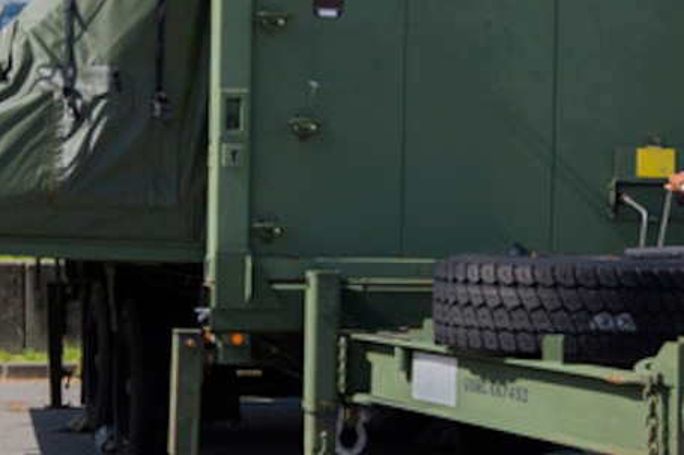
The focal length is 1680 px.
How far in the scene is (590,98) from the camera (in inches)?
320

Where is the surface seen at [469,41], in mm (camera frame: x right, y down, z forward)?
(604, -885, 8005)

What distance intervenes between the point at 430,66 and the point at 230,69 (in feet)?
3.19

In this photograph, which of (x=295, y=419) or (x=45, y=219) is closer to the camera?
(x=45, y=219)

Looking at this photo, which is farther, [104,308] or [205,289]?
[104,308]

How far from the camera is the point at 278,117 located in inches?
307

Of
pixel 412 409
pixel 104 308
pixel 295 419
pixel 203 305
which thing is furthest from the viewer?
pixel 295 419

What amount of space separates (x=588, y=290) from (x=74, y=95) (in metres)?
2.90

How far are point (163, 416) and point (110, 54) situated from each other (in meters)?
2.19

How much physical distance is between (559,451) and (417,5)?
3.52 meters

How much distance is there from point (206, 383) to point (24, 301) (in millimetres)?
5941

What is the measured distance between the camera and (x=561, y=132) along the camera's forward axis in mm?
8093

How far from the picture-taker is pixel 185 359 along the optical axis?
298 inches

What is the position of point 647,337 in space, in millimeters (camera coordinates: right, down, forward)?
(1119, 403, 6247)

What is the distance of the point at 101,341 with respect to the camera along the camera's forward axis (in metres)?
10.5

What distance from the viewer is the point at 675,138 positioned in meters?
8.21

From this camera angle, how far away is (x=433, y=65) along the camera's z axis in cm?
798

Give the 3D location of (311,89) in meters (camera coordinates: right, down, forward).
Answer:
(-0.14, -0.64, 7.82)

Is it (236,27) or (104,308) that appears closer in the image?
(236,27)

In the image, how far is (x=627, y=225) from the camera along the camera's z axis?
26.8 feet

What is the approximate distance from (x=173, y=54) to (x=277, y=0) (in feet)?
2.00

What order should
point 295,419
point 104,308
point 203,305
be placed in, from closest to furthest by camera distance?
point 203,305
point 104,308
point 295,419

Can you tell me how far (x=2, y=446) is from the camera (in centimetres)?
1101
